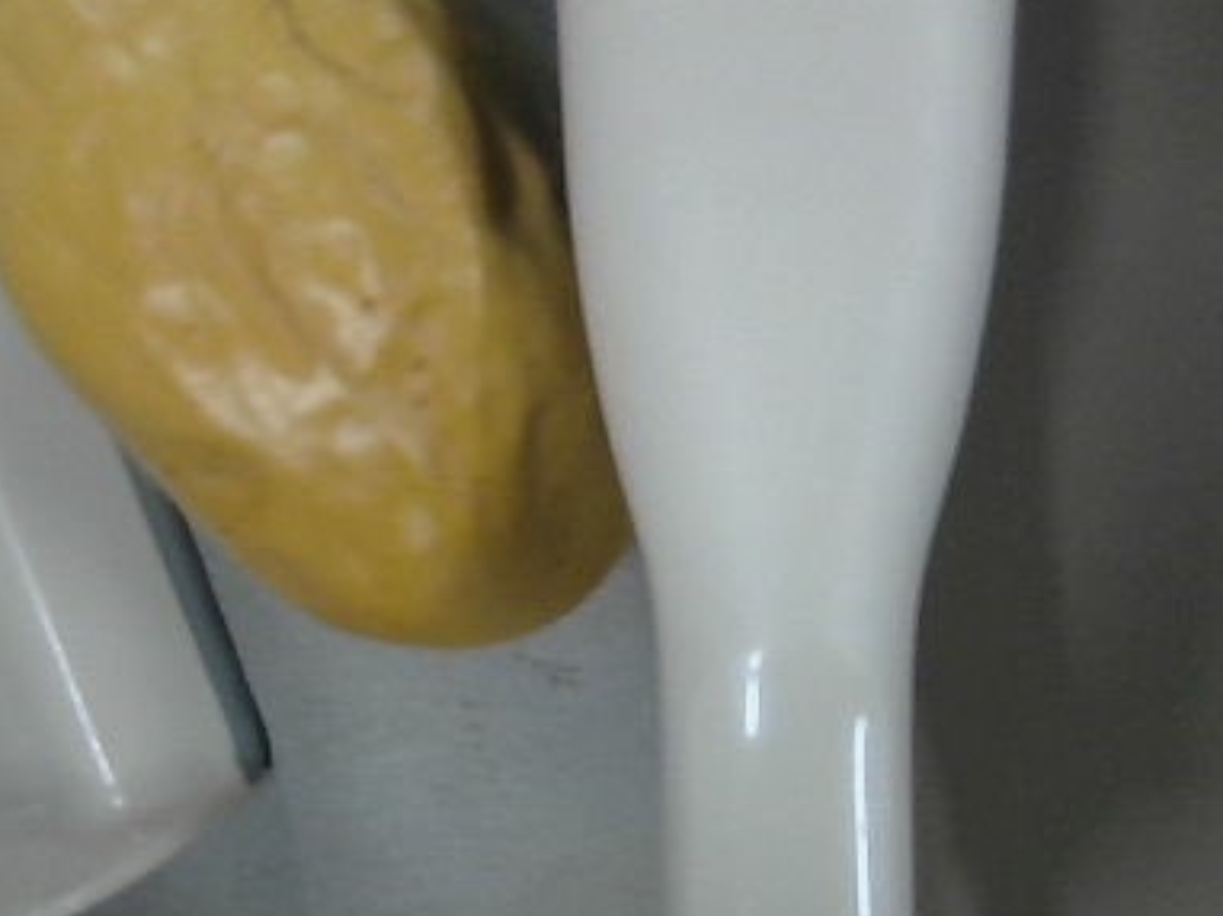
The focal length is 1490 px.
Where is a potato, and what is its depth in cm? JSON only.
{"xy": [270, 232], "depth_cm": 14.0}
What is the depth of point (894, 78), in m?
0.123
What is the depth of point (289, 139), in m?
0.139
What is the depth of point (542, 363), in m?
0.143
